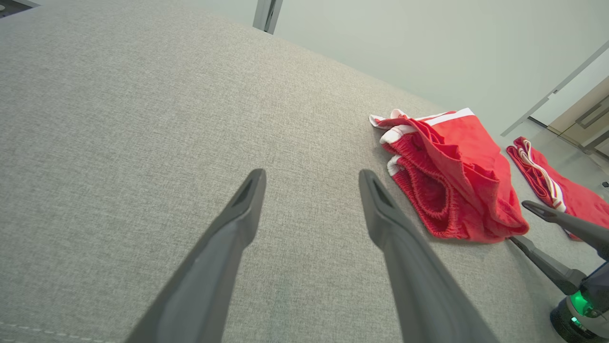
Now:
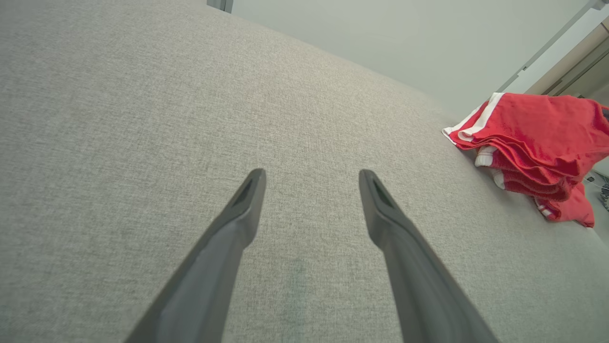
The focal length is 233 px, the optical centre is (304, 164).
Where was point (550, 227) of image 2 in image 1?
[573, 245]
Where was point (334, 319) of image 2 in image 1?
[369, 290]
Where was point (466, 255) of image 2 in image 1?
[486, 256]
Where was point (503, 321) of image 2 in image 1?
[520, 320]
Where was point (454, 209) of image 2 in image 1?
hidden
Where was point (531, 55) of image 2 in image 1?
[562, 80]
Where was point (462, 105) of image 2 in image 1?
[490, 125]
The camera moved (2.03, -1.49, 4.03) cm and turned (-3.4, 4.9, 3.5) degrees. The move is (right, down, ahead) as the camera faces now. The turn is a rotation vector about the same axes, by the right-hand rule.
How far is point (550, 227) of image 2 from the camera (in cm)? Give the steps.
In image 1: (573, 245)
Lens distortion: too large to triangulate
Estimated depth ~ 30.2 cm
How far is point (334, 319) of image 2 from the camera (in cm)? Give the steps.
In image 1: (369, 290)
Lens distortion: small
Corrected for the turn = (369, 290) rotated by (3.4, -4.9, -3.5) degrees = (353, 267)
Shift in y = 267 - 319 = -52 px
Pixels from centre = 267 - 164 = 103 px
Depth = (focal length * move down - pixels from centre * move ahead) / shift = (233 * (-1.49) - 103 * 4.03) / (-52) = (-347.17 - 415.09) / (-52) = -762.26 / (-52) = 14.7 cm
